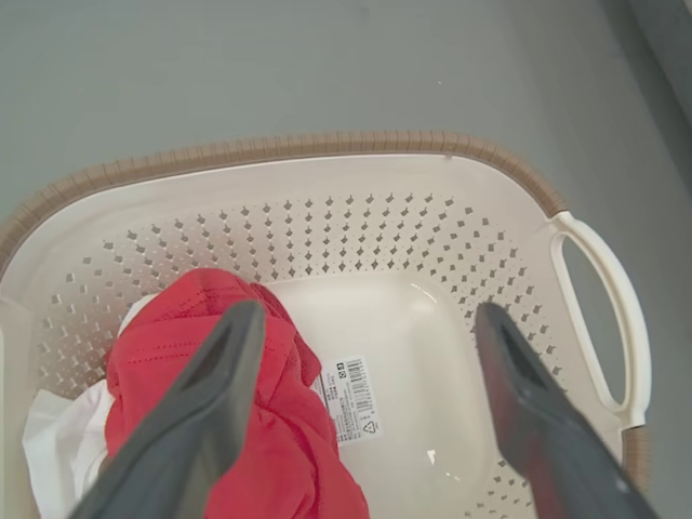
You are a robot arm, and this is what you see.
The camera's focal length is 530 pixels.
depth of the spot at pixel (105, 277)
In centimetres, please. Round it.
30 centimetres
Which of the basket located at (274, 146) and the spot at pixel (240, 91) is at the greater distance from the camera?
The spot at pixel (240, 91)
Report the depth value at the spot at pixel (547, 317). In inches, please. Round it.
12 inches
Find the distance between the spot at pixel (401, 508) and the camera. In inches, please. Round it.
14 inches
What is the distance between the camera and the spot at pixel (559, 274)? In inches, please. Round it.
12 inches
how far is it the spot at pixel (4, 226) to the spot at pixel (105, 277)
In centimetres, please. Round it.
6 centimetres
